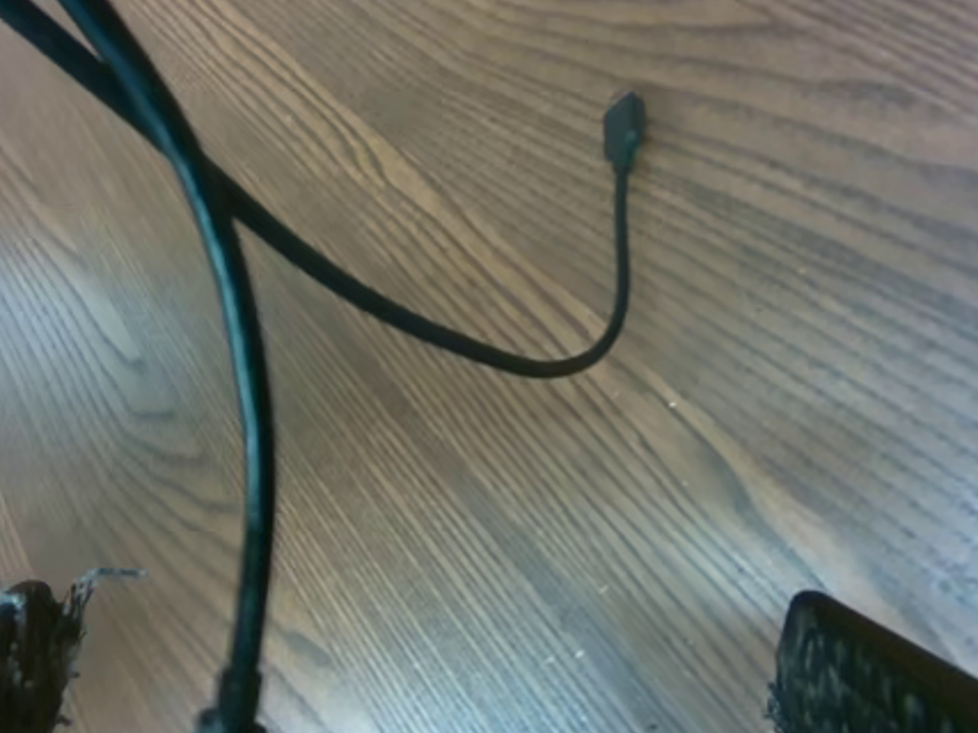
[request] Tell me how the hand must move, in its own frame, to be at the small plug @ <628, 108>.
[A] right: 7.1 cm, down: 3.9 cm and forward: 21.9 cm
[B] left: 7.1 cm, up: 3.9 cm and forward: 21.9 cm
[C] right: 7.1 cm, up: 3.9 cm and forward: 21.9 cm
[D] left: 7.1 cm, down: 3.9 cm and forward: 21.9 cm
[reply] [C] right: 7.1 cm, up: 3.9 cm and forward: 21.9 cm
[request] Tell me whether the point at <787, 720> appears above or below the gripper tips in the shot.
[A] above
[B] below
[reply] [B] below
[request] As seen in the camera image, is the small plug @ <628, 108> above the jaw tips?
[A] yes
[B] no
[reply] [A] yes
